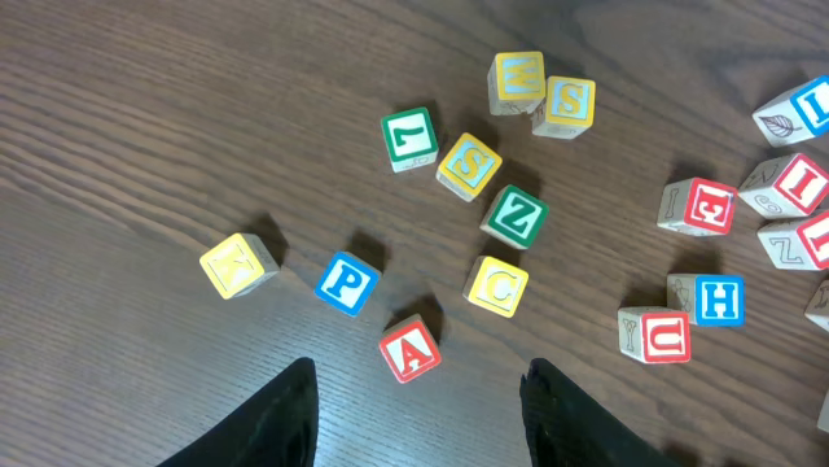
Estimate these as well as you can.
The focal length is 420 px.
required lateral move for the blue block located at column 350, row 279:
Left.
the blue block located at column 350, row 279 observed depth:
26cm.
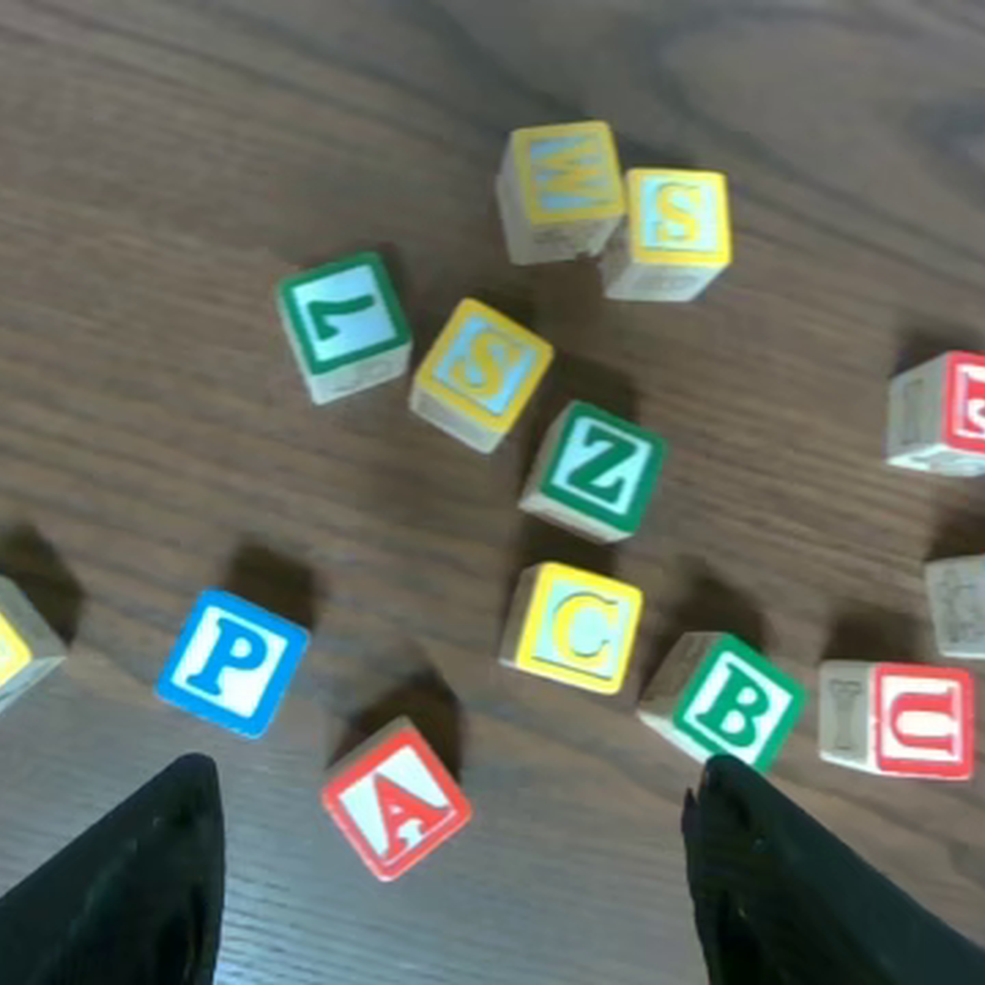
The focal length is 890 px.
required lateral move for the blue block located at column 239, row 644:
Left.
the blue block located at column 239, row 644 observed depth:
23cm.
